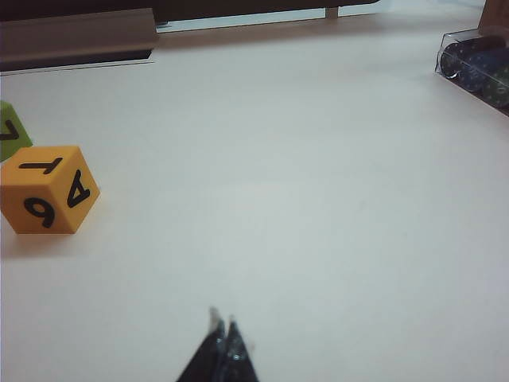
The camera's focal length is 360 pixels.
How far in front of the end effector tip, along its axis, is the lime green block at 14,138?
11.3 inches along the approach axis.
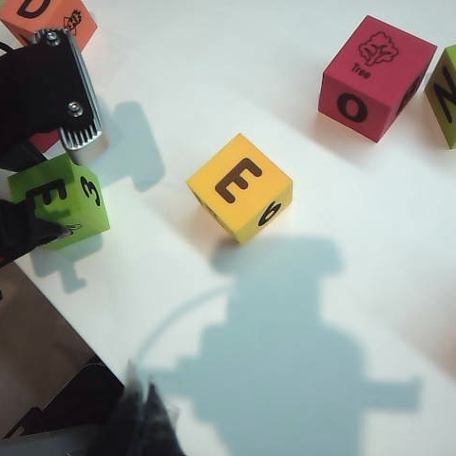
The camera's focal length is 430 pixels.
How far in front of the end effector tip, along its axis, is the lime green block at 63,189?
8.4 inches along the approach axis.
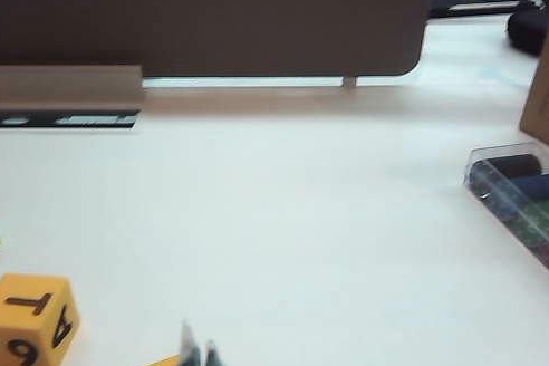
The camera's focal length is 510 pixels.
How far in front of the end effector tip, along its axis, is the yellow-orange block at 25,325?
6.8 inches along the approach axis.
